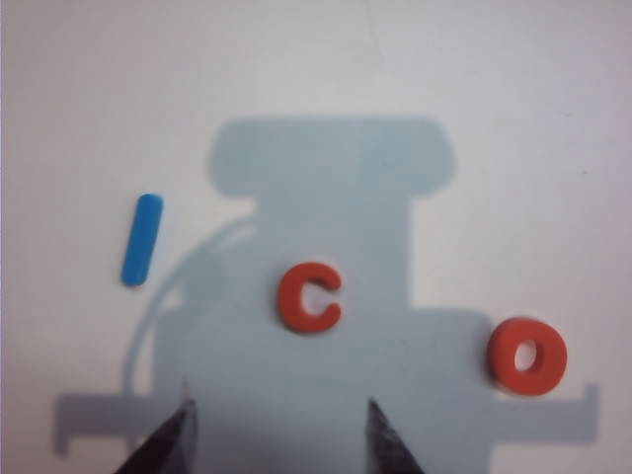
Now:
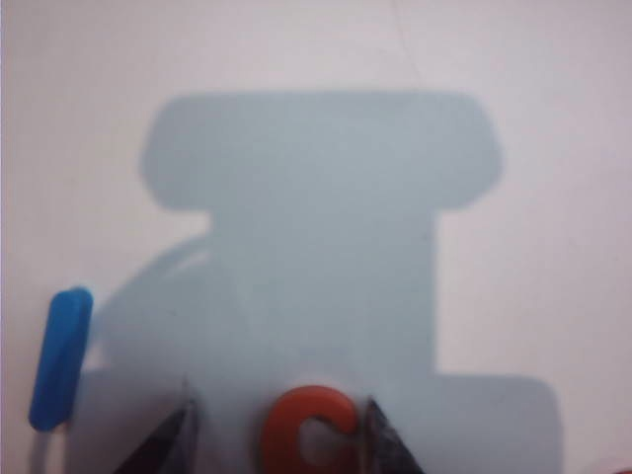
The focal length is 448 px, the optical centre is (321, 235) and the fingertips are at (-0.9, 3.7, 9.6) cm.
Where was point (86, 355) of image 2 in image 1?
[158, 238]
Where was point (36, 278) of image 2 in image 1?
[126, 186]
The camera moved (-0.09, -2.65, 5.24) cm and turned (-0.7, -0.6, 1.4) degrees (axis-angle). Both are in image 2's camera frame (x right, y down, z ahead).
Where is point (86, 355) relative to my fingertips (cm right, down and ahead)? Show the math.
In image 1: (158, 238)
Lens distortion: small
With the camera's turn undone = (158, 238) rotated by (0.7, 0.6, -1.4) degrees = (163, 236)
Disparity in y = 236 - 355 = -119 px
Pixels from centre = 236 - 235 = 1 px
Depth = (focal length * move down - pixels from centre * move ahead) / disparity = (448 * (-2.65) - 1 * 5.24) / (-119) = (-1187.2 - 5.24) / (-119) = -1192.44 / (-119) = 10.0 cm
Right of the camera = (x - centre x) * depth / focal length = (86 - 321) * 10.0 / 448 = -5.2 cm
Down from the camera = (y - centre y) * depth / focal length = (355 - 235) * 10.0 / 448 = 2.7 cm
From the fingertips = (right, down, depth) - fingertips = (-5.2, 2.7, 10.0) - (-0.9, 3.7, 9.6) = (-4.3, -1.0, 0.4) cm
If I closed now, would that point be between the fingertips? maybe
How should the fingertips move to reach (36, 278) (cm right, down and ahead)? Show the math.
In image 1: (126, 186)
Lens distortion: small
With the camera's turn undone = (126, 186) rotated by (0.7, 0.6, -1.4) degrees = (130, 185)
Disparity in x = 130 - 36 = 94 px
Pixels from centre = 130 - 321 = -191 px
Depth = (focal length * move right - pixels from centre * move ahead) / disparity = (448 * (-0.09) - (-191) * 5.24) / 94 = (-40.32 - (-1000.84)) / 94 = 960.52 / 94 = 10.2 cm
Right of the camera = (x - centre x) * depth / focal length = (36 - 321) * 10.2 / 448 = -6.5 cm
Down from the camera = (y - centre y) * depth / focal length = (278 - 235) * 10.2 / 448 = 1.0 cm
From the fingertips = (right, down, depth) - fingertips = (-6.5, 1.0, 10.2) - (-0.9, 3.7, 9.6) = (-5.6, -2.7, 0.6) cm
If I closed now, would that point be between the fingertips? no
